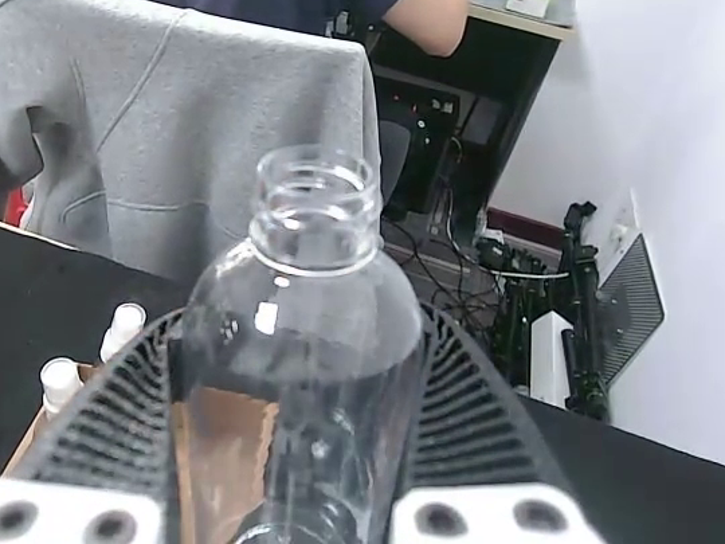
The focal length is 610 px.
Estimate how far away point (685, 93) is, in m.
1.25
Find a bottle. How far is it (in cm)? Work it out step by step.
Pixel: (302, 335)
Endpoints: (181, 345), (419, 345)
Span in the image = 419 - 181 = 238 px
Physical span ≈ 4.5 cm
Distance = focal length * physical span / span in the image = 610 * 4.5 / 238 = 11.5 cm
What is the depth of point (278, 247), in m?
0.11
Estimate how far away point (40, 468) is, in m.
0.09
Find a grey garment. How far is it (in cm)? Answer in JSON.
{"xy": [141, 108], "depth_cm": 70.4}
